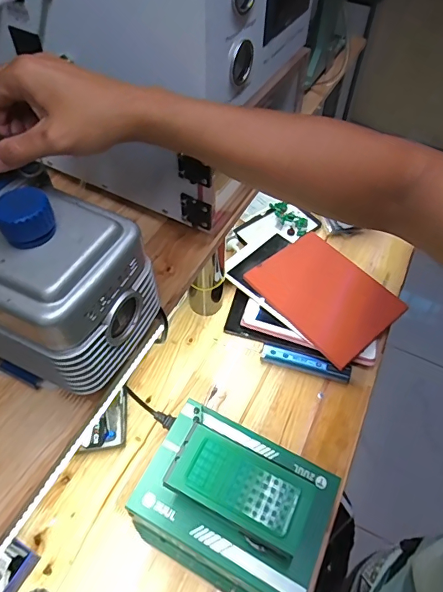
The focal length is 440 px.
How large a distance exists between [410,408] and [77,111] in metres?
1.40

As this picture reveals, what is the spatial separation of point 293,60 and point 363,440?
45.94 inches

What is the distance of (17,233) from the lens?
12.02 inches

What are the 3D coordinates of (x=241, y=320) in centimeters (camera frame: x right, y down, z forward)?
(3.7, 4.0, 80.0)

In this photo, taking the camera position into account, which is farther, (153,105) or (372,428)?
(372,428)

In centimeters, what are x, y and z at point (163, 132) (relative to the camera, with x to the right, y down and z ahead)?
(-4.5, -12.7, 32.9)

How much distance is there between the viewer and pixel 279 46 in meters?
0.47

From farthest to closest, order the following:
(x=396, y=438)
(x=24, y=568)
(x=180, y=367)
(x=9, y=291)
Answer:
(x=396, y=438), (x=180, y=367), (x=24, y=568), (x=9, y=291)

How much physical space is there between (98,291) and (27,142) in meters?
0.12

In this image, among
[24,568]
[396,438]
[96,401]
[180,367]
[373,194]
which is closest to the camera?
[373,194]

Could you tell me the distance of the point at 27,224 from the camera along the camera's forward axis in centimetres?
30.2

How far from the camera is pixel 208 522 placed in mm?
565

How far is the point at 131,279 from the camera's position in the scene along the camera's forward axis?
36.1cm

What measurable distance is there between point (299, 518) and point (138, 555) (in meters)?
0.23

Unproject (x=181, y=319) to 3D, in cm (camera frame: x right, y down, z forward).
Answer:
(-7.1, 3.9, 82.5)

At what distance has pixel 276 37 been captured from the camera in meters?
0.45

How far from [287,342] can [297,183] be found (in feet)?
1.50

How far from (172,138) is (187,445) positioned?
0.38m

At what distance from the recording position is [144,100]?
12.57 inches

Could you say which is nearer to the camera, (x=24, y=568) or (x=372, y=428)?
(x=24, y=568)

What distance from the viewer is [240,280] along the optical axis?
829 mm

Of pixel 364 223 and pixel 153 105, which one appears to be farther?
pixel 364 223

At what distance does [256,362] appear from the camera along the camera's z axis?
0.77 metres
